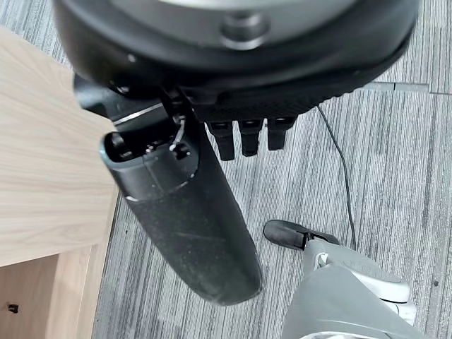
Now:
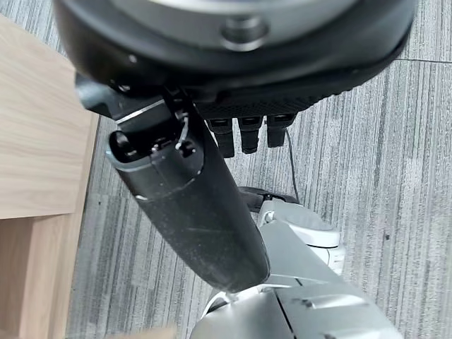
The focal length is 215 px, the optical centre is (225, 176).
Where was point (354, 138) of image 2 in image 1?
[401, 176]
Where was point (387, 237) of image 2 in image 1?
[435, 283]
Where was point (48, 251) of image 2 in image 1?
[74, 283]
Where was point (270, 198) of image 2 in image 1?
[311, 237]
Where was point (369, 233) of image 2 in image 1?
[416, 278]
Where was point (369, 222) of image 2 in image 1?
[417, 267]
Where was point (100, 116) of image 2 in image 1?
hidden
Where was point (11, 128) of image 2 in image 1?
[48, 164]
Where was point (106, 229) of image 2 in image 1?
[132, 259]
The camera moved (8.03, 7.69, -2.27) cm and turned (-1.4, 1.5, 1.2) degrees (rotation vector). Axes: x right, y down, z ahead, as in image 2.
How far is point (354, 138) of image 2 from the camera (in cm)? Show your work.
Match in image 1: (401, 176)
Lens distortion: small
Corrected for the turn = (401, 176) rotated by (1.4, -1.5, -1.2) degrees = (392, 167)
Shift in x = 392 - 354 = 38 px
Pixels from centre = 392 - 225 = 167 px
Depth = (focal length × move right - pixels from centre × move ahead) / shift = (215 × 8.03 - 167 × (-2.27)) / 38 = (1726.45 - (-379.09)) / 38 = 2105.54 / 38 = 55.4 cm
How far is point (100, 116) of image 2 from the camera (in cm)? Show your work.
Match in image 1: hidden, so can't triangulate
Depth ≈ 70.2 cm
